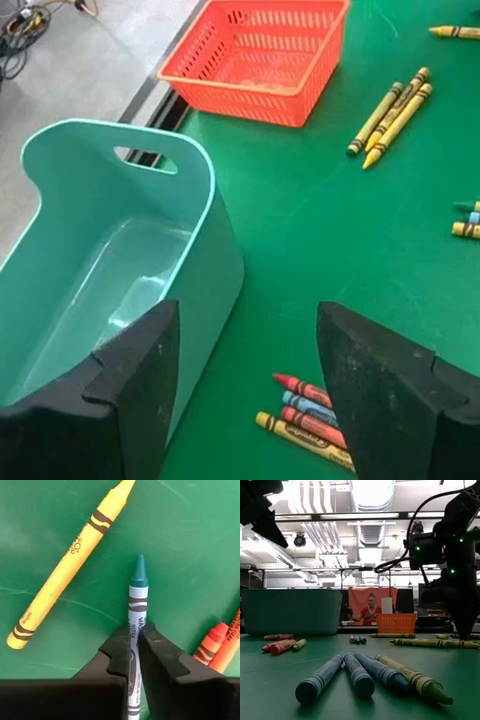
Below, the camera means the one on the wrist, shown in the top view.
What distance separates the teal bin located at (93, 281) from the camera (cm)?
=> 39 cm
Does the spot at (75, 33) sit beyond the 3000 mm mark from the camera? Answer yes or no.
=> no
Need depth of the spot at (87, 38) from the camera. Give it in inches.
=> 91 in
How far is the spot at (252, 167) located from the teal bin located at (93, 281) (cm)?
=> 18 cm
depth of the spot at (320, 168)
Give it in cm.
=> 37 cm
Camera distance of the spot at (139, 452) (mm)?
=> 67 mm
